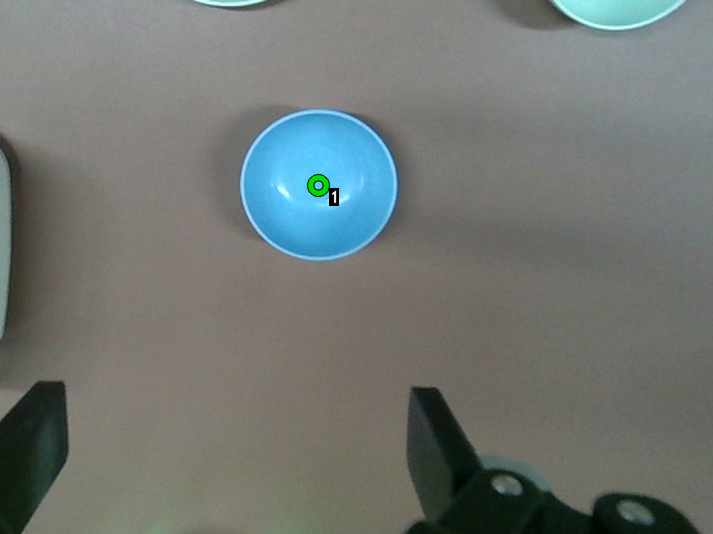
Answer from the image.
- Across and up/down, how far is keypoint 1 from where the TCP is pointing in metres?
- 0.051 m right / 0.040 m up
